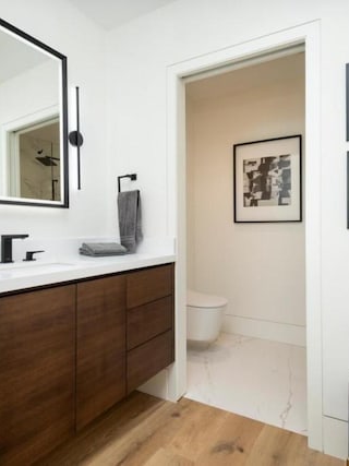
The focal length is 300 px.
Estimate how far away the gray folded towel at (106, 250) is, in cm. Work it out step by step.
Opposite edges: (78, 250), (127, 249)
Real size ~ 29.8 cm
Size in pixels = sqrt((127 - 78)**2 + (250 - 249)**2) = 49 px
Depth = focal length * real size / size in pixels = 300 * 29.8 / 49 = 182.4 cm
